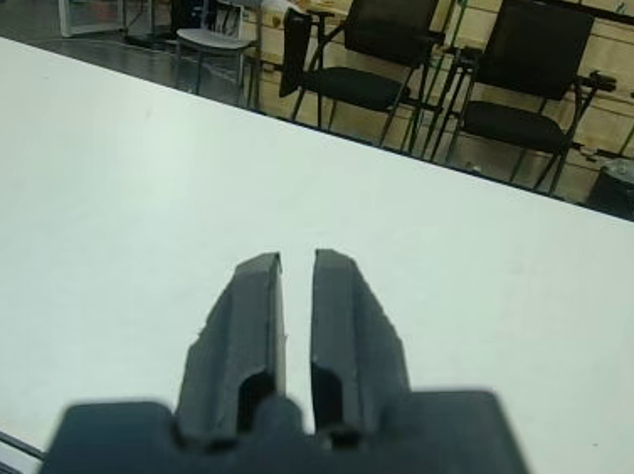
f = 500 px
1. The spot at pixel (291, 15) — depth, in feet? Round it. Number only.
7
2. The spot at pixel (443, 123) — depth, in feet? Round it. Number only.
9
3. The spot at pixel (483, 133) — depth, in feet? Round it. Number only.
8
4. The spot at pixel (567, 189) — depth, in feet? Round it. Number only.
9
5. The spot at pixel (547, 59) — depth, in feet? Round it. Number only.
8
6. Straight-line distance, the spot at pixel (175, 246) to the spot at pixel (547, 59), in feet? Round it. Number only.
8
